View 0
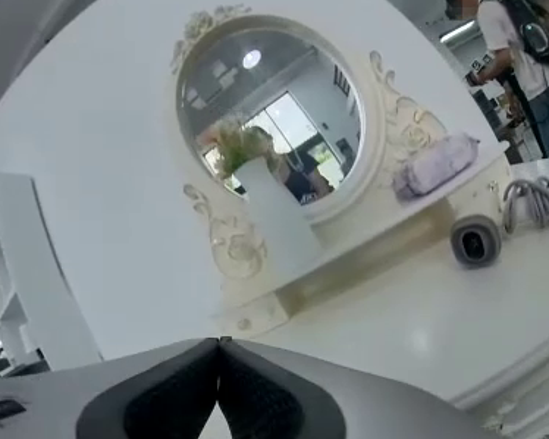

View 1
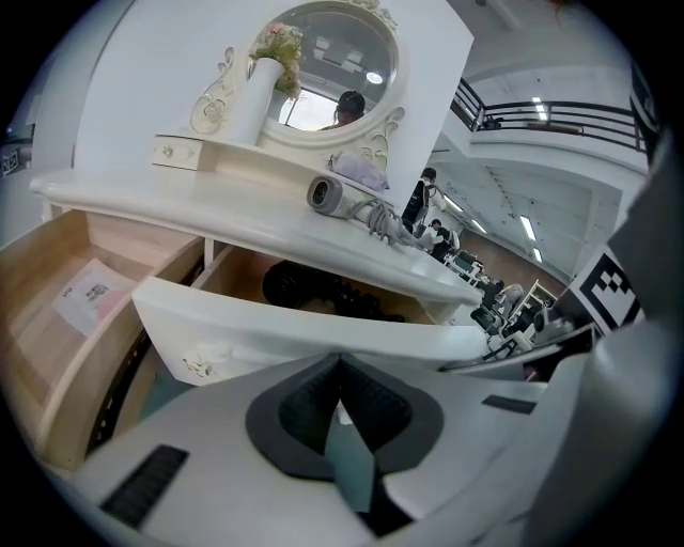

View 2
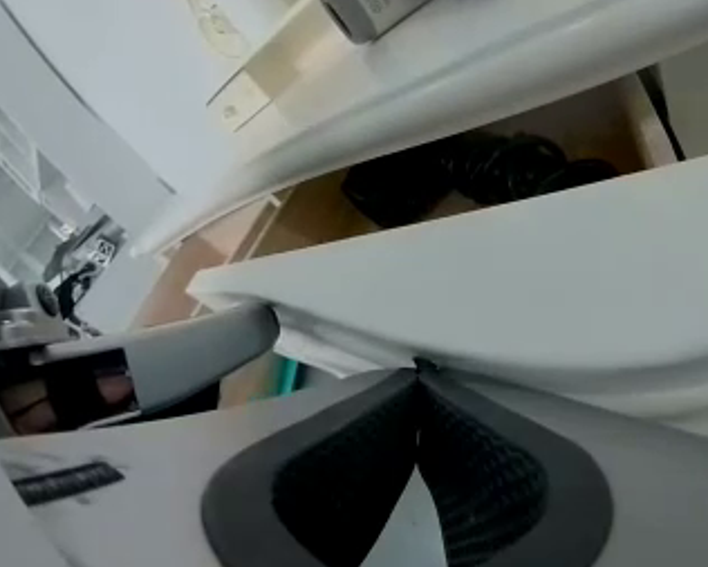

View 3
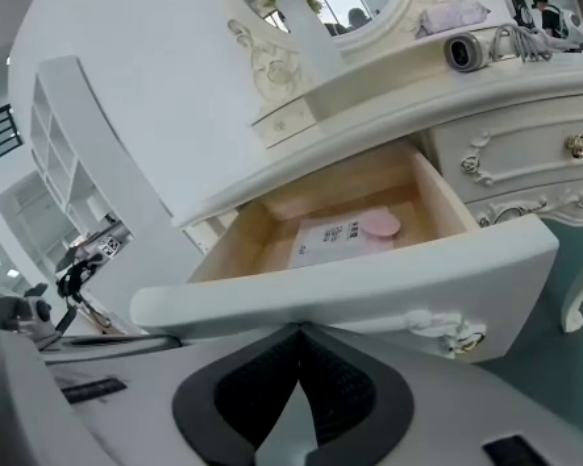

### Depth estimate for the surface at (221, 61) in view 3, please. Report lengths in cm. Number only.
49.5

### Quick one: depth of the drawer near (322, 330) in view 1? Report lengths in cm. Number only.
11.2

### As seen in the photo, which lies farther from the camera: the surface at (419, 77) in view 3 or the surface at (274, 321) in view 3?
surface at (419, 77) in view 3

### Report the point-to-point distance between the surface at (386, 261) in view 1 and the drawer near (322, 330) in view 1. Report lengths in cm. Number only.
11.4

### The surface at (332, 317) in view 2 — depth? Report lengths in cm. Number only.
14.0

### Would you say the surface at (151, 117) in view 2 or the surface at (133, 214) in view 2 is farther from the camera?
surface at (133, 214) in view 2

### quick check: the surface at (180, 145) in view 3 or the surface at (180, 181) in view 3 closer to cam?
surface at (180, 145) in view 3

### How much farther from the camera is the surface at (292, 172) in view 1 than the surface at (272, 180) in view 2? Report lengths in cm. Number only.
13.9

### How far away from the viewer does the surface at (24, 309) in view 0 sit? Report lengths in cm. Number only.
51.2

